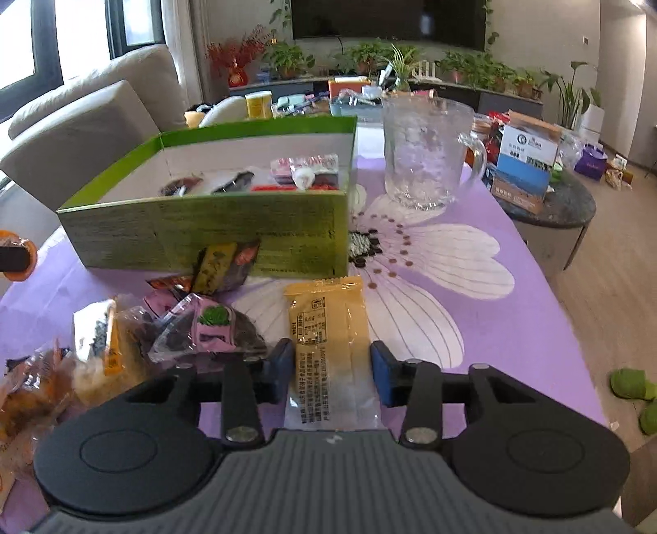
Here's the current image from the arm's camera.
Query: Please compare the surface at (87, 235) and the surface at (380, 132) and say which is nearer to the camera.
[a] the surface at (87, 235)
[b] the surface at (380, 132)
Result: a
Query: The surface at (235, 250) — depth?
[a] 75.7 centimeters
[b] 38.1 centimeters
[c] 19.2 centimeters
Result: c
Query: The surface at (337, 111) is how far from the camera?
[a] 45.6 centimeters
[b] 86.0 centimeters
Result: b
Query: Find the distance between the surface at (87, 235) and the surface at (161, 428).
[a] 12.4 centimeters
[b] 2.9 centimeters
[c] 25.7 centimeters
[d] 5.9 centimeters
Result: c
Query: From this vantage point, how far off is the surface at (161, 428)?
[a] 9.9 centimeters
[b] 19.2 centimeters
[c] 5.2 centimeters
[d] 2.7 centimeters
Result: c
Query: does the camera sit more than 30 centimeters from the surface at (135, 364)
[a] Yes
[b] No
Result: b
